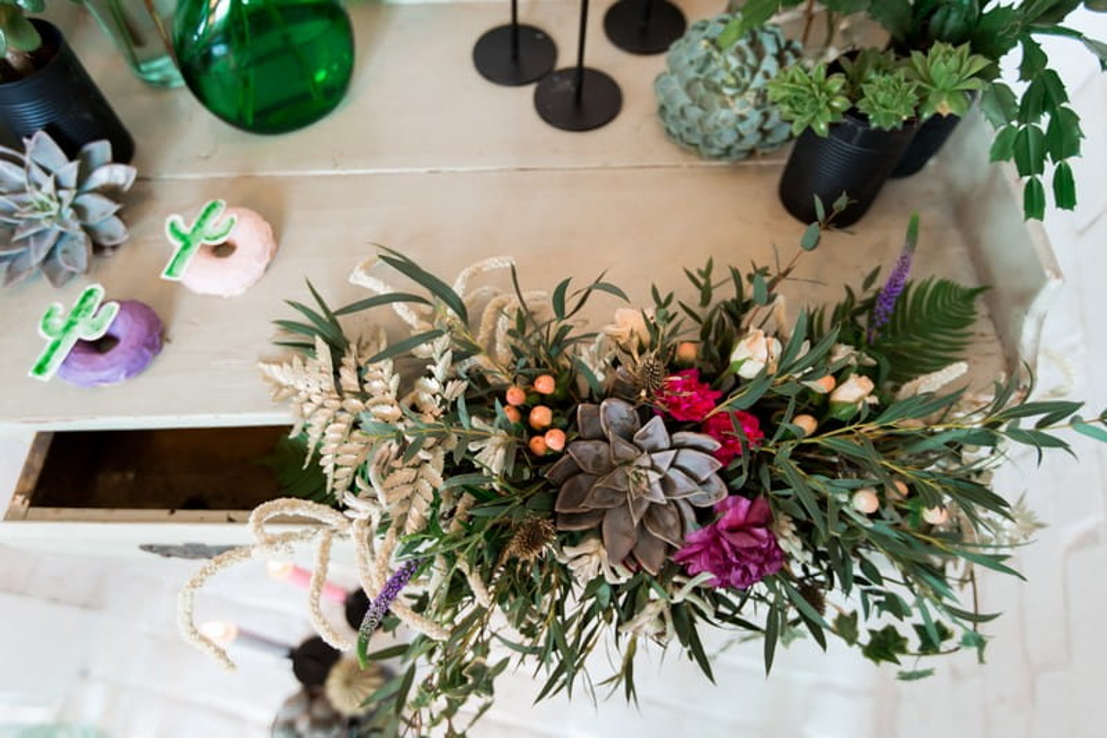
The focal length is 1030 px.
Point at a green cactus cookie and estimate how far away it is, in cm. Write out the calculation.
Location: (72, 328)
Edge pixels: (29, 373), (103, 287)
Size in the image = √((103 - 29)² + (373 - 287)²) = 113 px
Real size ≈ 8.5 cm
Depth = focal length × real size / size in the image = 1030 × 8.5 / 113 = 77.5 cm
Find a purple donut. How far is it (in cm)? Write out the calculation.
Location: (116, 349)
Edge pixels: (69, 382), (158, 317)
Size in the image = √((158 - 69)² + (382 - 317)²) = 110 px
Real size ≈ 8.3 cm
Depth = focal length × real size / size in the image = 1030 × 8.3 / 110 = 77.7 cm
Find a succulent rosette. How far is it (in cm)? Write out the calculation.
Location: (634, 482)
Edge pixels: (566, 454), (710, 506)
Size in the image = √((710 - 566)² + (506 - 454)²) = 153 px
Real size ≈ 10.0 cm
Depth = focal length × real size / size in the image = 1030 × 10.0 / 153 = 67.3 cm
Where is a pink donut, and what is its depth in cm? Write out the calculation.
Location: (233, 258)
Edge pixels: (193, 291), (269, 225)
Size in the image = √((269 - 193)² + (291 - 225)²) = 101 px
Real size ≈ 8.0 cm
Depth = focal length × real size / size in the image = 1030 × 8.0 / 101 = 81.6 cm
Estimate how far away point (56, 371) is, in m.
0.776
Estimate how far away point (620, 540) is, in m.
0.669
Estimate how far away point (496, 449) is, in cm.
67.1
